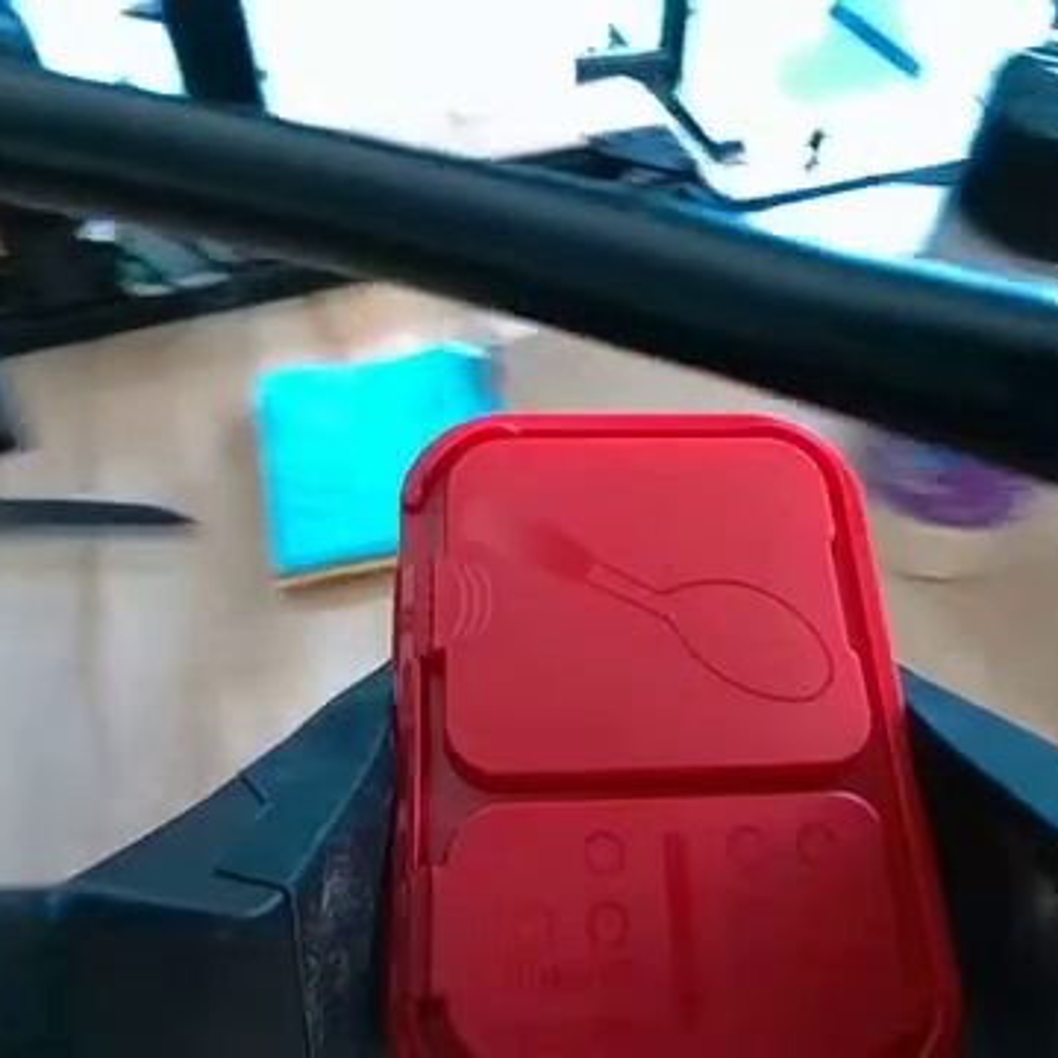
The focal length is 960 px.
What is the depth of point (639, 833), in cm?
8.0
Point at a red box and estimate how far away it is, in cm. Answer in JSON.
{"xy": [645, 706], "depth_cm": 8.5}
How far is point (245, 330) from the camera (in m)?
0.528
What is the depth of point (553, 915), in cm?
7.7
